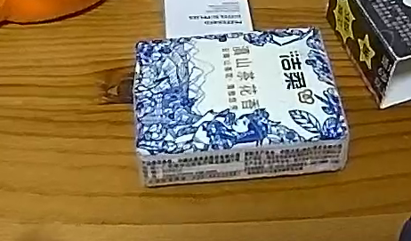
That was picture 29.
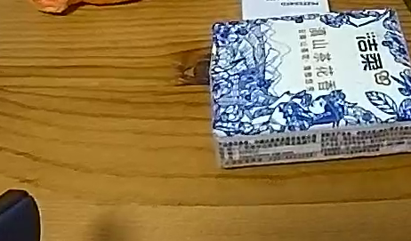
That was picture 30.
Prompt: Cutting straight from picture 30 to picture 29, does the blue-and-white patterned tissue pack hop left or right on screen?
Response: Left.

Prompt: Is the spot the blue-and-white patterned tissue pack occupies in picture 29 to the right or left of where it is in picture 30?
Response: Left.

